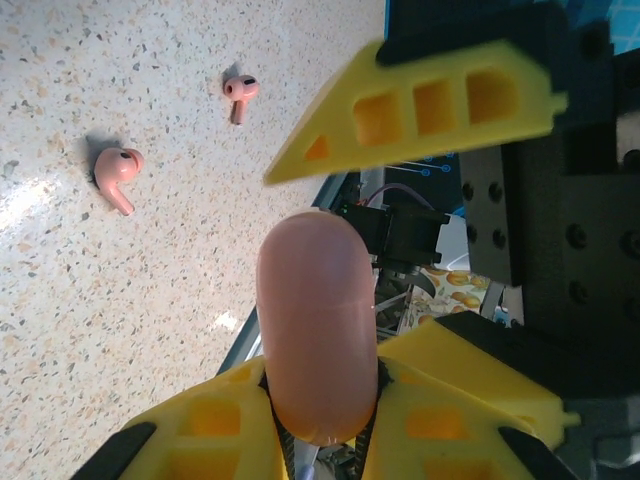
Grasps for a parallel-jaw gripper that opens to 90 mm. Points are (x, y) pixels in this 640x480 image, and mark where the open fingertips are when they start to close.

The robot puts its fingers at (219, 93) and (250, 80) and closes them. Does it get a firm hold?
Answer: Yes

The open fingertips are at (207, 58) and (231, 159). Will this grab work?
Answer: No

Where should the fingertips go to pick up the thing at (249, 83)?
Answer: [[233, 45], [248, 144]]

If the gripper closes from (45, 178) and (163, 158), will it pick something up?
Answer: Yes

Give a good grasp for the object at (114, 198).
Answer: [[61, 183], [155, 159]]

